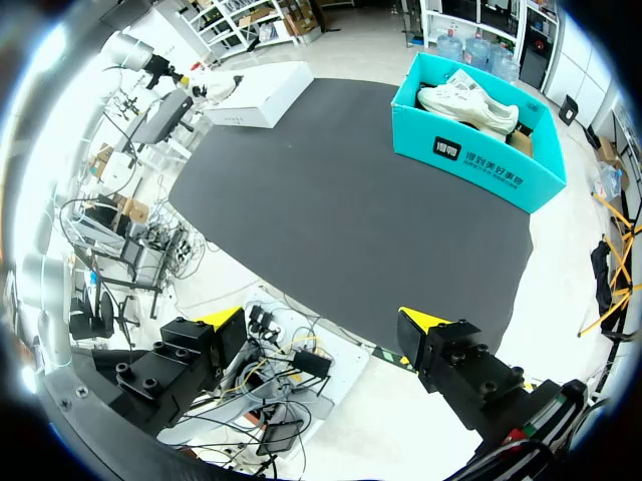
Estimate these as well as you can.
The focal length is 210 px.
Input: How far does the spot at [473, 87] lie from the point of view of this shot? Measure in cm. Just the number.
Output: 36.1
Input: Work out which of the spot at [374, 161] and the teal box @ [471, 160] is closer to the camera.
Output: teal box @ [471, 160]
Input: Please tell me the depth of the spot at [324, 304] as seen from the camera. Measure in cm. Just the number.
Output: 42.6
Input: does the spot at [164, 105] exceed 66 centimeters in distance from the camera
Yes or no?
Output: yes
